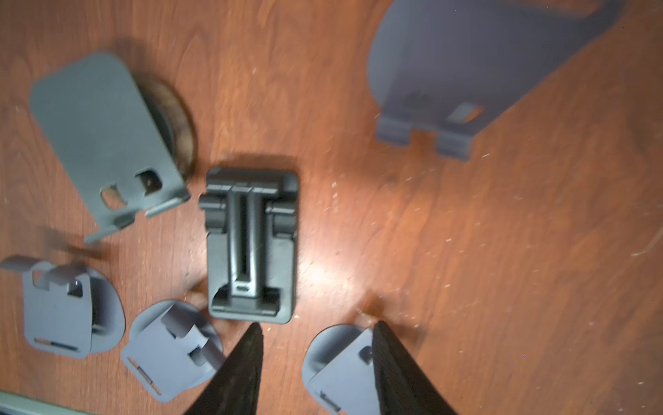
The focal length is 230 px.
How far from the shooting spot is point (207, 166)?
180 millimetres

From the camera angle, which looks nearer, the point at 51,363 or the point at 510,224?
the point at 510,224

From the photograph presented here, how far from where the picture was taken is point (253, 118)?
0.561ft

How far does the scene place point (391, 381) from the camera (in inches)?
2.89

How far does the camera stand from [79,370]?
22.1 centimetres

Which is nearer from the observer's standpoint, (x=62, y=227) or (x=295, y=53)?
(x=295, y=53)

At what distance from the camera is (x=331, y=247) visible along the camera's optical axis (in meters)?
0.187

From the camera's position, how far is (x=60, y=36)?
0.166m

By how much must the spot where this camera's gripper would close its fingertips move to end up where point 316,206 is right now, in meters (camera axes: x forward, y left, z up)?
(0.086, 0.004, 0.049)

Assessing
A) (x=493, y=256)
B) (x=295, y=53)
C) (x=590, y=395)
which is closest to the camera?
(x=295, y=53)

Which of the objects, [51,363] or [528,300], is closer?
[528,300]

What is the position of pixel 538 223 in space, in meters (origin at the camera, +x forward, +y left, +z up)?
(0.176, -0.166, -0.014)

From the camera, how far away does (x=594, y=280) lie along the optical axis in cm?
18.3

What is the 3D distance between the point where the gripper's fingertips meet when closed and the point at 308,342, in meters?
0.127

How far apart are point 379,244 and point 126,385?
26.9 cm

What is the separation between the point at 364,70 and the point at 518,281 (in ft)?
0.636

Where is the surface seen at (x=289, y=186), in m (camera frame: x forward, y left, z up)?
(0.170, 0.022, 0.012)

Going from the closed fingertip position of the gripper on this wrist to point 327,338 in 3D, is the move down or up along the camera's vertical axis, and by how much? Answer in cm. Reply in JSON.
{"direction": "down", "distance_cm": 5.8}

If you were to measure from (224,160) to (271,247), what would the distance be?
7.1cm

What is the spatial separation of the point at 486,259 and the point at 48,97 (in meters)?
0.324

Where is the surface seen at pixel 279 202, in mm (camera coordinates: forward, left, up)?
(163, 28, 1)

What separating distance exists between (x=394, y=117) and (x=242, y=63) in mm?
111

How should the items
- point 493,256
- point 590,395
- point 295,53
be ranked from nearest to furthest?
point 295,53, point 493,256, point 590,395

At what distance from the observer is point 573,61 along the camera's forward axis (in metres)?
0.155

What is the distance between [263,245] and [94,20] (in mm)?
189

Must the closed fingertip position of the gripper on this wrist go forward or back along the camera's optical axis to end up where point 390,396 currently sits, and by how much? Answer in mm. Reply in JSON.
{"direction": "back", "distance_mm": 18}

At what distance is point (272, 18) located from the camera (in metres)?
0.158
